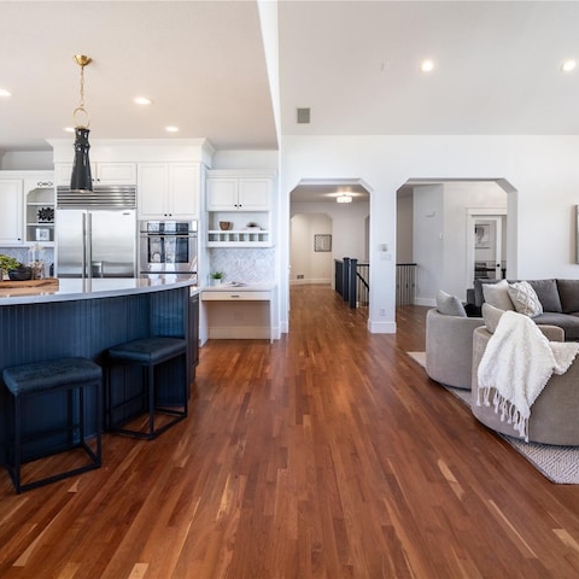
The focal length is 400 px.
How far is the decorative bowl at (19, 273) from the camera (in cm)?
299.2
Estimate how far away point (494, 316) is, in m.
2.961
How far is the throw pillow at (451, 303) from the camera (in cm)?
382.4
